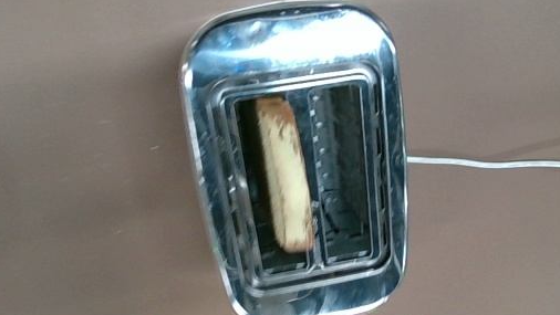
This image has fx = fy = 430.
Question: What does the bread at [284, 172] measure lengthwise (centimetres)?
Answer: 11

Question: From this photo, how wide is the bread at [284, 172] (centimetres)?
Answer: 3

Question: So how far away from us is the bread at [284, 172] in this picture (centimetres)?
Answer: 29

